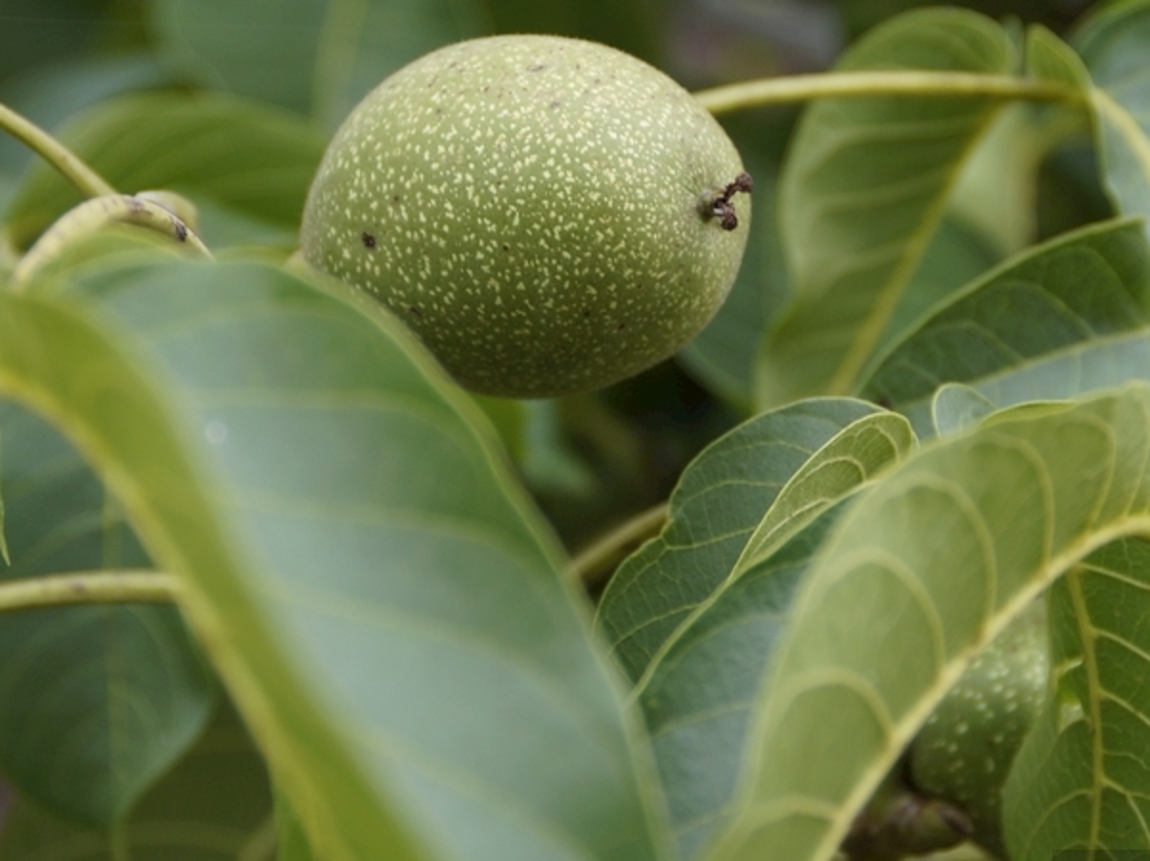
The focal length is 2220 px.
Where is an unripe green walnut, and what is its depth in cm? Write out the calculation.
Location: (532, 209)
Endpoints: (316, 182), (745, 238)
Size in pixels = √((745 - 316)² + (238 - 182)²) = 433 px
Physical size ≈ 4.8 cm
Depth = focal length · physical size / size in pixels = 2220 · 4.8 / 433 = 24.6 cm
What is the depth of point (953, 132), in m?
0.33
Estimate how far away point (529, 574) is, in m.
0.18
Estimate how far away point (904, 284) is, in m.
0.34
